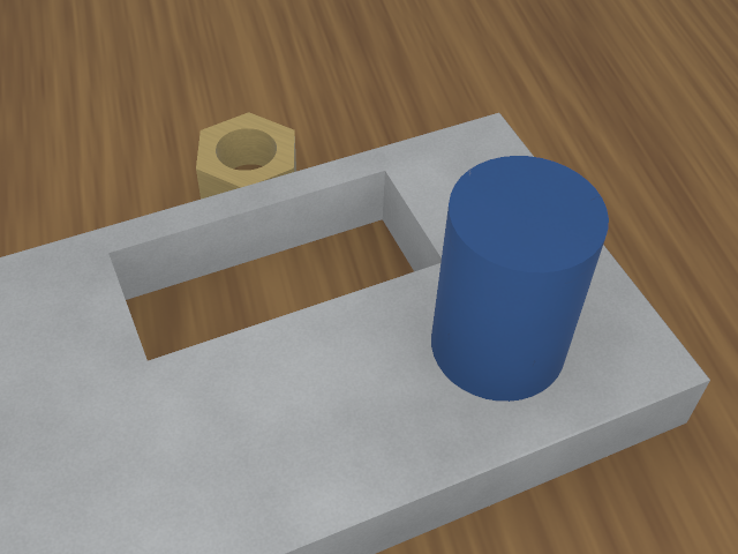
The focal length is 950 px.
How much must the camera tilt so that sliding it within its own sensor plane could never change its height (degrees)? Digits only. 39
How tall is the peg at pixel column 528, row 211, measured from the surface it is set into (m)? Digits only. 0.05
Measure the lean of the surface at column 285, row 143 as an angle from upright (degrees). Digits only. 90
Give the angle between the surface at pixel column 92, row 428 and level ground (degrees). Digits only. 0
